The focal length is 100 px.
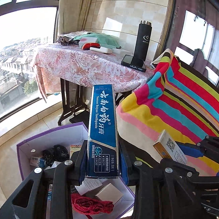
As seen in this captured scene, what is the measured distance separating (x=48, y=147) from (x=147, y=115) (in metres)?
0.334

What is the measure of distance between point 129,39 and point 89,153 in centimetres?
75.1

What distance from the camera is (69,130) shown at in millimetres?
322

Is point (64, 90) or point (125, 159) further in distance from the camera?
point (64, 90)

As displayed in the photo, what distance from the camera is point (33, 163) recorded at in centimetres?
25.9

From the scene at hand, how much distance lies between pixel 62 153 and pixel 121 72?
32.4 centimetres

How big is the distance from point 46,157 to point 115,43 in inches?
28.21

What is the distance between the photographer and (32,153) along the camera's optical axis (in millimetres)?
266

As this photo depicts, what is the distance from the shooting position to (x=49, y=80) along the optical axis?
793 millimetres

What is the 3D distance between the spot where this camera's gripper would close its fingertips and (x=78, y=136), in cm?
26.6

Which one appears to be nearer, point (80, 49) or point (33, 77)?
point (80, 49)

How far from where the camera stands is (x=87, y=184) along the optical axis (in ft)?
0.732

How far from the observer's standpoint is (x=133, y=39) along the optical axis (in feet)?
1.903

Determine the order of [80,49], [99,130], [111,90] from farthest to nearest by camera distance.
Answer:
[80,49] → [111,90] → [99,130]

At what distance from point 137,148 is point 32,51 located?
1.147m

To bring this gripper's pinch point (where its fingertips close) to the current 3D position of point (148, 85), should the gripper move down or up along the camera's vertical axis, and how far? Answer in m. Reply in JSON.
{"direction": "up", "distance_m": 0.107}

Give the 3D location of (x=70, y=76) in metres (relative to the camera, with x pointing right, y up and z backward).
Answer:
(-0.173, 0.150, -0.427)

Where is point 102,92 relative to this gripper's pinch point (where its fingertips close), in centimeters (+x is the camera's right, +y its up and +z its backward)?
(0.0, 6.4, -0.2)

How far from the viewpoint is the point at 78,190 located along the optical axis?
0.682 feet

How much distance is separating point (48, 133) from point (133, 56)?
0.444 m

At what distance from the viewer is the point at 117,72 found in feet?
0.982

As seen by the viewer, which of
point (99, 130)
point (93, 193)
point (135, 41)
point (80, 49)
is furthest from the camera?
point (135, 41)

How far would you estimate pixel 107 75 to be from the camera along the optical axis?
1.060 feet

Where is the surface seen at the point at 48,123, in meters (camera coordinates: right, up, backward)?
(-0.626, -0.141, -0.934)

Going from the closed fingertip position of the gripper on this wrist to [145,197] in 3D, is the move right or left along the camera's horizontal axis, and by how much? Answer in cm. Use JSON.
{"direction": "right", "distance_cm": 3.0}

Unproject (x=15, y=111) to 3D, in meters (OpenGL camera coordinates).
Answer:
(-1.048, -0.001, -0.802)
